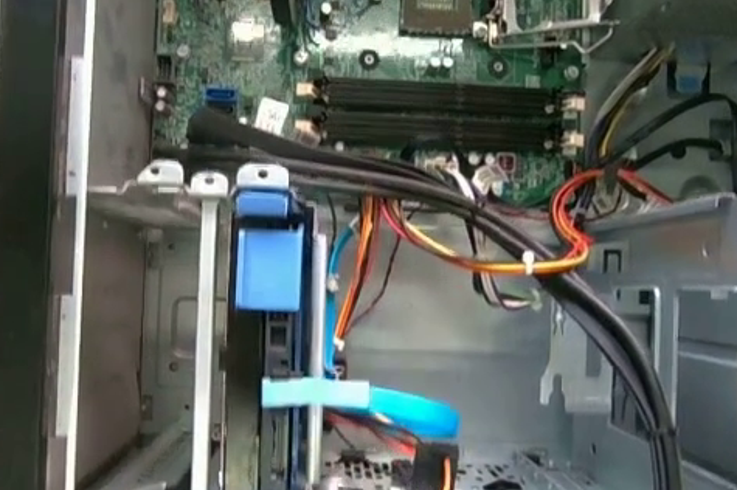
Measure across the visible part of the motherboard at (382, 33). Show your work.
Real size ~ 24.6 cm
Opposite edges: (158, 12), (585, 52)
Apparent size = sqrt((585 - 158)**2 + (52 - 12)**2) = 429 px
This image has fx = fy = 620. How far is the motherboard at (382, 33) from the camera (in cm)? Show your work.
Depth = focal length * real size / apparent size = 620 * 24.6 / 429 = 35.6 cm
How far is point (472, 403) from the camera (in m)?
0.368
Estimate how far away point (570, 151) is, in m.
0.355
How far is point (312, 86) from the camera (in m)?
0.331
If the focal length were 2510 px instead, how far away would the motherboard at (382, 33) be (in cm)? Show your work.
Depth = focal length * real size / apparent size = 2510 * 24.6 / 429 = 143.9 cm
